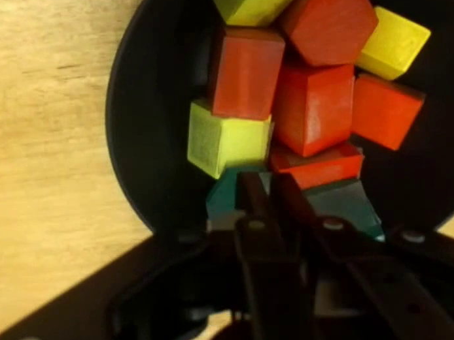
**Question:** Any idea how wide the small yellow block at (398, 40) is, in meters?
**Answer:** About 0.022 metres across.

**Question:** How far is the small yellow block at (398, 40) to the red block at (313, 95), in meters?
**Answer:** Around 0.047 metres.

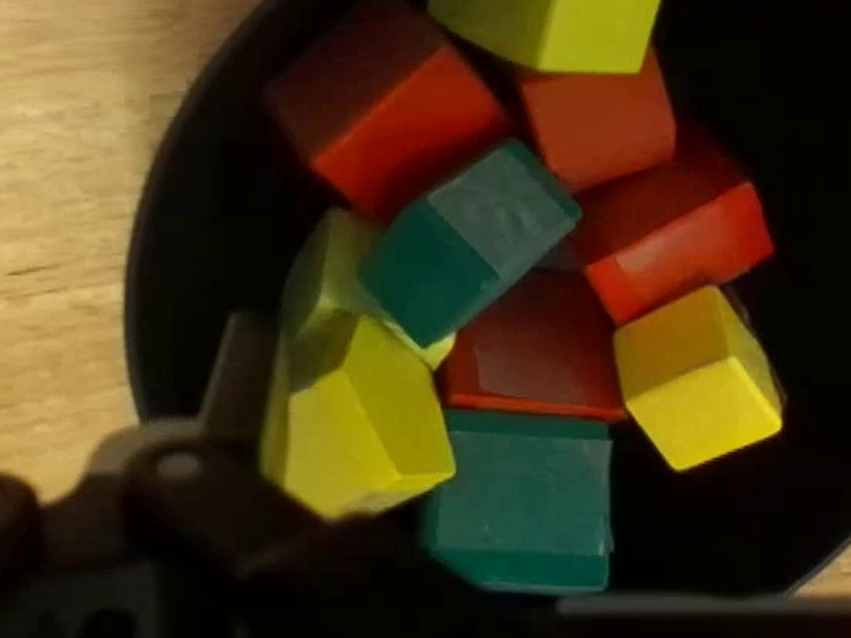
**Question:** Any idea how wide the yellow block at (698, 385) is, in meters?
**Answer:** About 0.031 metres across.

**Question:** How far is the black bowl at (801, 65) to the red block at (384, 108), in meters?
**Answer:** Around 0.090 metres.

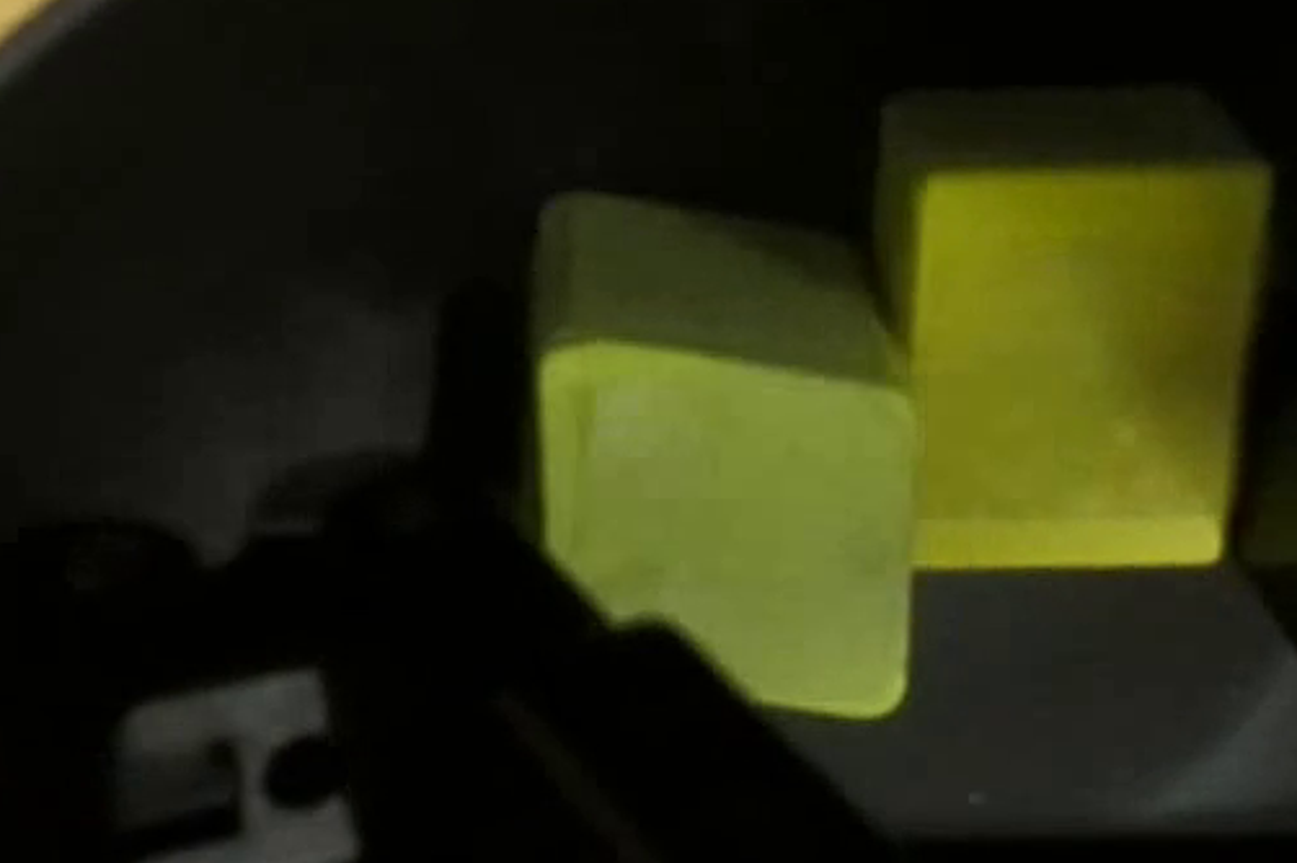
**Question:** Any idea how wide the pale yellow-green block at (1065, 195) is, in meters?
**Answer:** About 0.028 metres across.

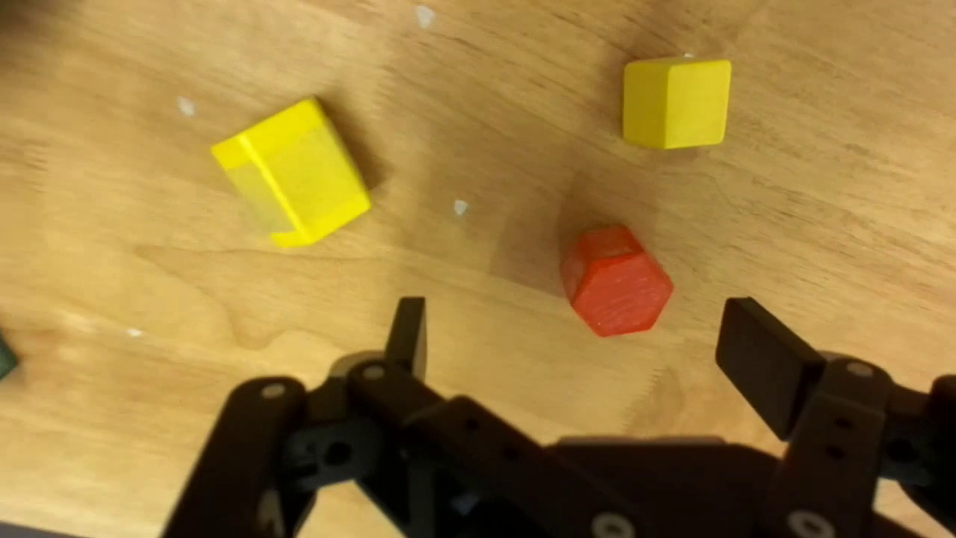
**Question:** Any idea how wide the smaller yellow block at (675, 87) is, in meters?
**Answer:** About 0.037 metres across.

